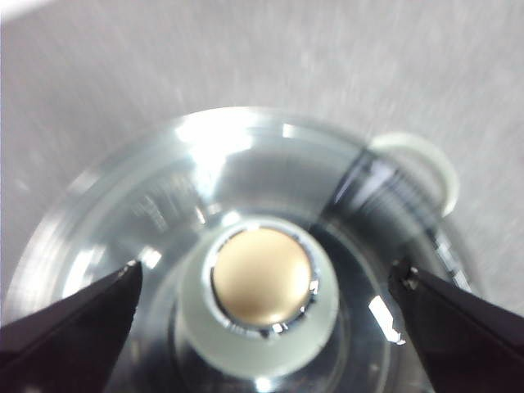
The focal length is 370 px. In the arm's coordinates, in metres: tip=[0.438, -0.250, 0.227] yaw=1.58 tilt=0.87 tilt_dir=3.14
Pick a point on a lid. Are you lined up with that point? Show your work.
Lid: pixel (286, 310)
Going straight down, the gripper lands at: (267, 286)
Gap right in the image ≈ 0.007 m
Gap up in the image ≈ -0.009 m
Image right, in the arm's axes = (cos(yaw), sin(yaw)) = (cos(1.58), sin(1.58)) = (-0.009, 1.000)
Image up, in the arm's axes = (-sin(yaw), cos(yaw)) = (-1.000, -0.009)
Move = gap right × image right + gap up × image up = 0.007 × (-0.009, 1.000) + (-0.009) × (-1.000, -0.009) = (0.009, 0.007) m
Goal = tip + move = (0.438, -0.250) + (0.009, 0.007) = (0.447, -0.243) m
Length of the move = √(0.009² + 0.007²) = 0.011 m
Lined up (within 0.02 m)? 0.011 < 0.02, so yes
